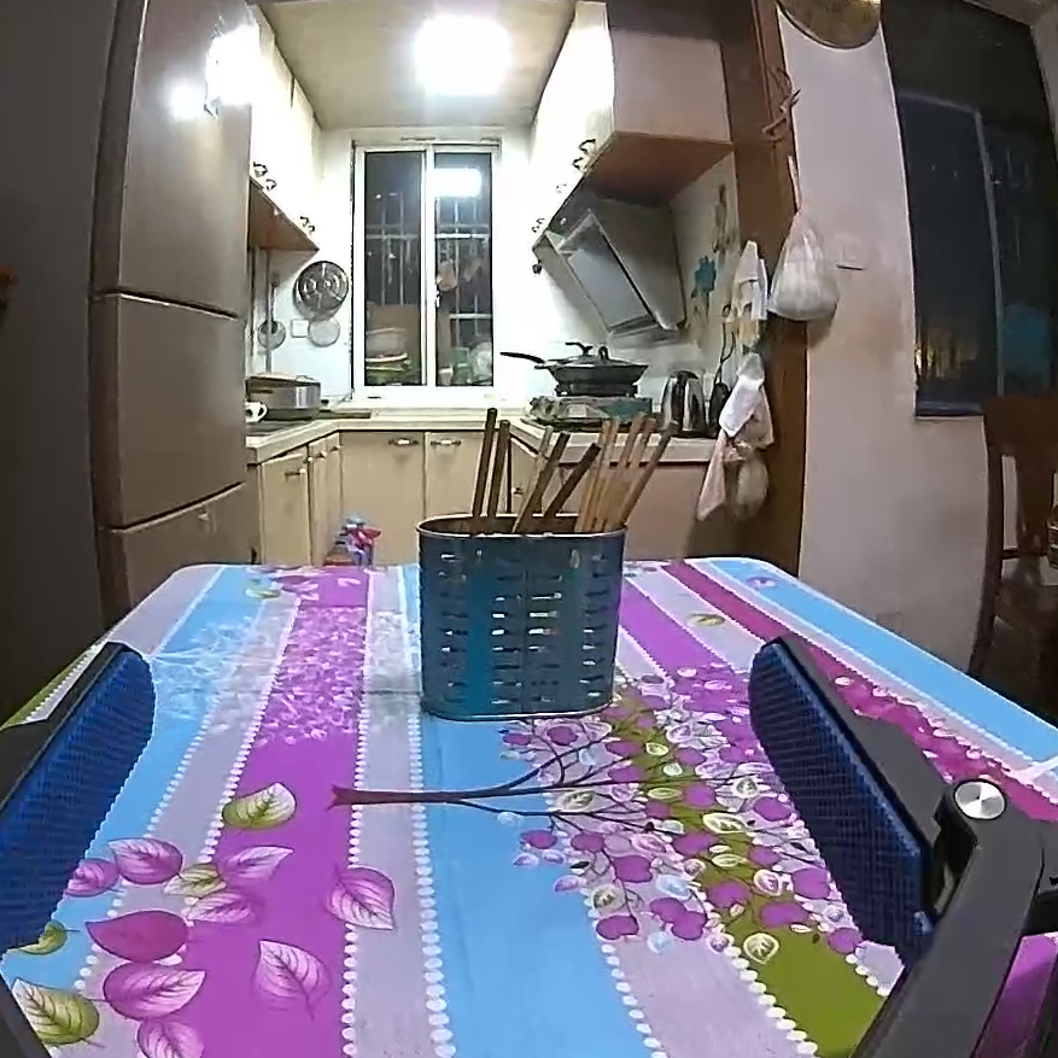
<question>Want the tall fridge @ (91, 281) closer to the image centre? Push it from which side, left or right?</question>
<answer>left</answer>
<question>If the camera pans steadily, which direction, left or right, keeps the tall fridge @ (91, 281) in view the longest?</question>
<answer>left</answer>
